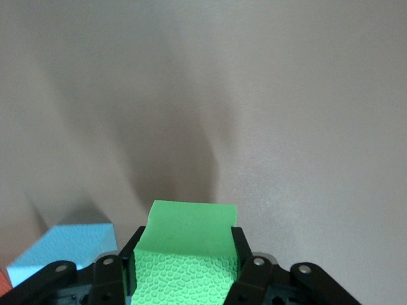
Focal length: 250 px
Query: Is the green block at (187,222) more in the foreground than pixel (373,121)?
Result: Yes.
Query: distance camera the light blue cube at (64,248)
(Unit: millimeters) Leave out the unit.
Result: 207
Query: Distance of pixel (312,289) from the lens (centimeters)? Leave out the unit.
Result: 9.4
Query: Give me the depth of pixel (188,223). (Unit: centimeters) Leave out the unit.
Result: 15.1
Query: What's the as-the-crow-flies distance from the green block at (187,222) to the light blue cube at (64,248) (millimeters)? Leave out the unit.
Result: 127
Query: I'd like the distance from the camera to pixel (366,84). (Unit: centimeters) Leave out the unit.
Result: 20.1
